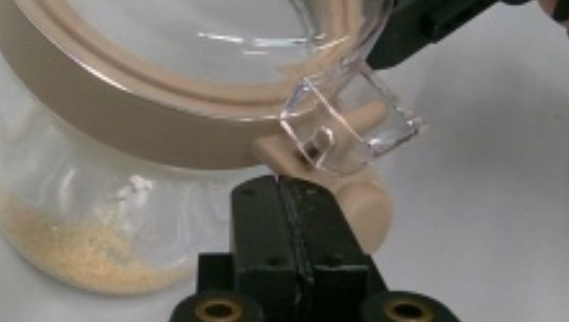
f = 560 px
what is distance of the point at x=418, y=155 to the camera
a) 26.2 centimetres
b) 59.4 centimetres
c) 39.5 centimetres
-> a
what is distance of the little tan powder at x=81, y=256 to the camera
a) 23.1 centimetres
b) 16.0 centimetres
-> b
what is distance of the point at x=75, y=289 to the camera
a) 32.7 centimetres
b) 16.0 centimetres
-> b
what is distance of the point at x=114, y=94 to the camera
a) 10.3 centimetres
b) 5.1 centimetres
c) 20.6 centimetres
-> a
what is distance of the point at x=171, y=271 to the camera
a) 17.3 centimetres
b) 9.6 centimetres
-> a
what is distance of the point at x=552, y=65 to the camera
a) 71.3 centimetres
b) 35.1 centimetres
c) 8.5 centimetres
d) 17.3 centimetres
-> b
